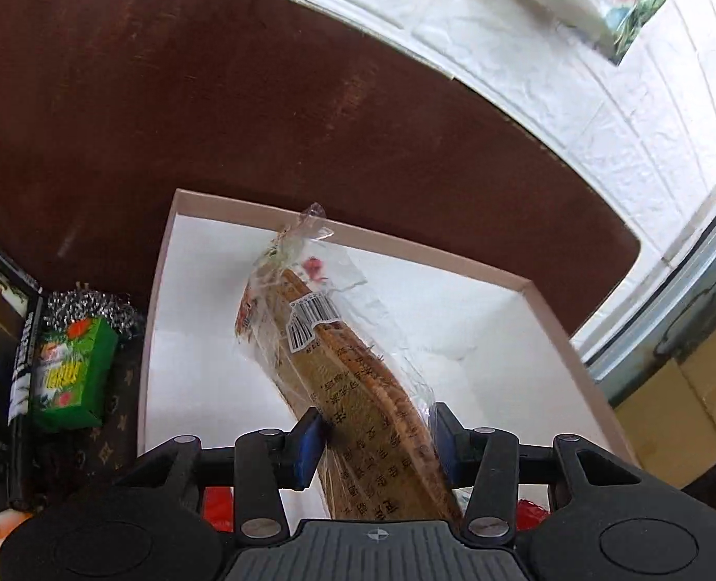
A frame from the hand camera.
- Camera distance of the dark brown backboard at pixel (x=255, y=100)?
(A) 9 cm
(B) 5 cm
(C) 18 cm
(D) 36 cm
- (C) 18 cm
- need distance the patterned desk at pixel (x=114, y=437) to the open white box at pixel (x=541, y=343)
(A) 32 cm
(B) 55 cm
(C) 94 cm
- (A) 32 cm
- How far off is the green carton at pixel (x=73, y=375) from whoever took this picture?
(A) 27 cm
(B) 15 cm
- (B) 15 cm
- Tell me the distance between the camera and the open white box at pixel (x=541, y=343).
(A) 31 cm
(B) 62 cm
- (A) 31 cm
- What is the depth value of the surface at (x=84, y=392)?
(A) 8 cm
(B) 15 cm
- (B) 15 cm
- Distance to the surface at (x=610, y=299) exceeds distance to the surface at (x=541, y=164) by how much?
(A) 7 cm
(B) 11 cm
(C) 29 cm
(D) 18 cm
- (C) 29 cm
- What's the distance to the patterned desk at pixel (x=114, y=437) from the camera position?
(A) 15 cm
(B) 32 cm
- (A) 15 cm
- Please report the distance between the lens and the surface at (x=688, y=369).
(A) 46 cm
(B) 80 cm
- (B) 80 cm
